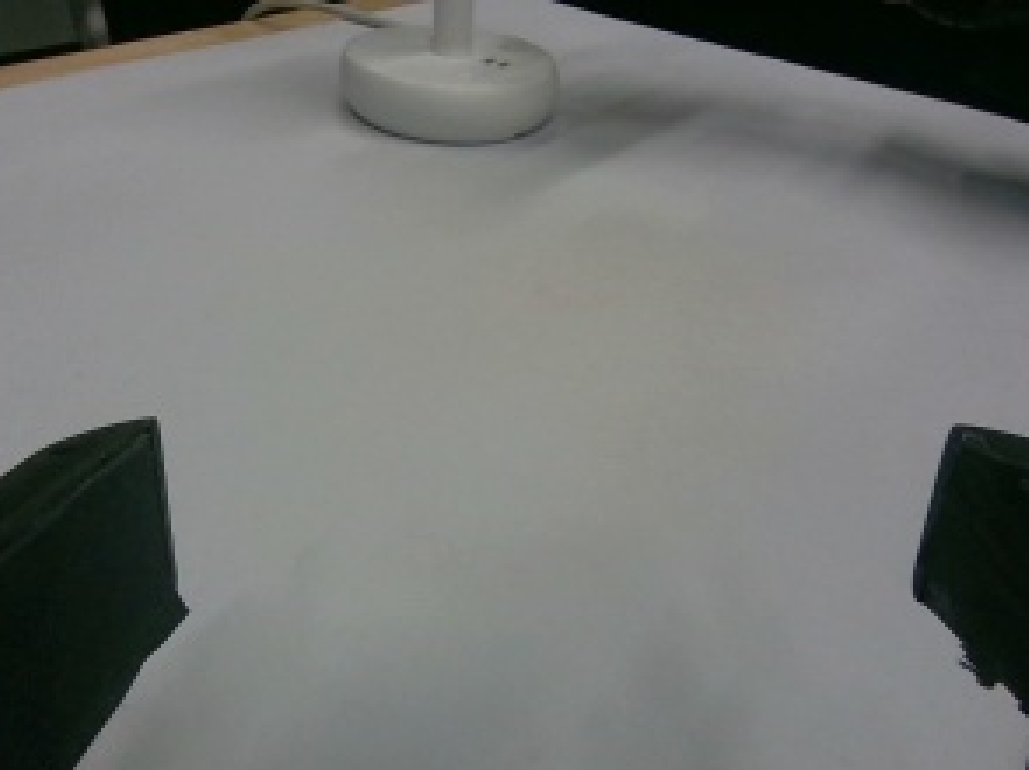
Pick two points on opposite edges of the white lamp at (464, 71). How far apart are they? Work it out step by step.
Actual size ≈ 10.9 cm
Edges: (344, 71), (554, 71)
Apparent size = 554 - 344 = 210 px
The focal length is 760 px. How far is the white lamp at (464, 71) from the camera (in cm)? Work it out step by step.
Depth = focal length · actual size / apparent size = 760 · 10.9 / 210 = 39.4 cm
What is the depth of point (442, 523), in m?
0.199
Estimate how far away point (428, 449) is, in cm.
22.0
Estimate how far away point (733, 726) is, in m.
0.162
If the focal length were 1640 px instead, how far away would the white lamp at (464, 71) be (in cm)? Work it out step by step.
Depth = focal length · actual size / apparent size = 1640 · 10.9 / 210 = 85.1 cm
